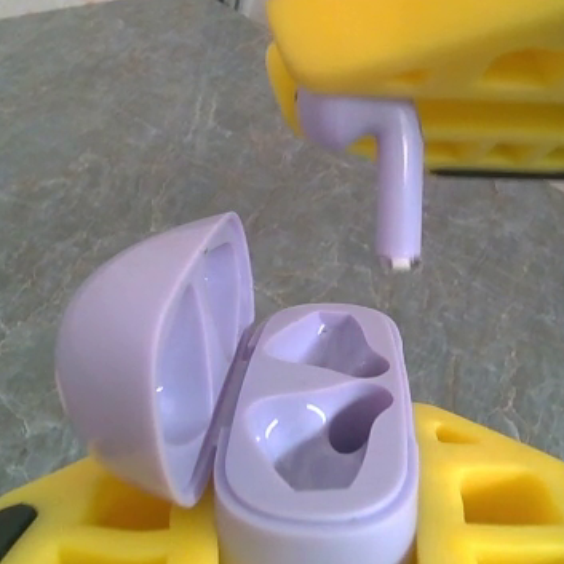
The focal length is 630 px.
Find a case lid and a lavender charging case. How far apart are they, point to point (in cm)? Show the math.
Case lid: at (150, 329), depth ≈ 5.9 cm
Lavender charging case: at (179, 389), depth ≈ 6.8 cm
Offset across the image ≈ 0.8 cm
Depth offset = 6.8 - 5.9 = 0.9 cm
Distance = √(offset across the image² + depth offset²) = √(0.8² + 0.9²) = 1.2 cm
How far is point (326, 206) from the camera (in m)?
0.485
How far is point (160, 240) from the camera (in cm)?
7.5
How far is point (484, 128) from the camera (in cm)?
9.5
